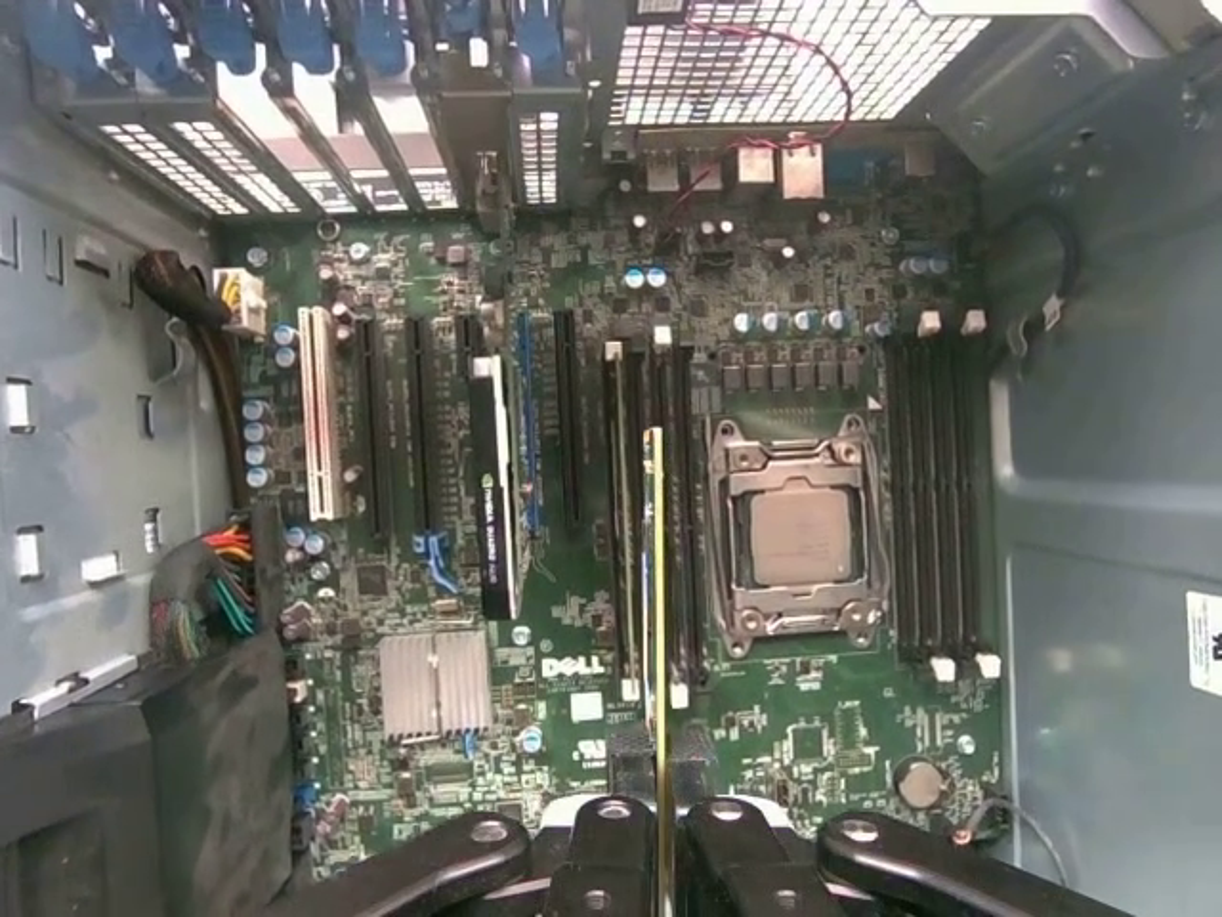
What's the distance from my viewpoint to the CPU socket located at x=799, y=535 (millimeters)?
Depth: 323 mm.
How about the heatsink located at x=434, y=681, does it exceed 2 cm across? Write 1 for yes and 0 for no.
1
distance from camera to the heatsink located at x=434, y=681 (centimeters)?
It's roughly 31.2 cm from the lens.
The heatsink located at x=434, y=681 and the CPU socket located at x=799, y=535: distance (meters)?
It comes to 0.165 m.
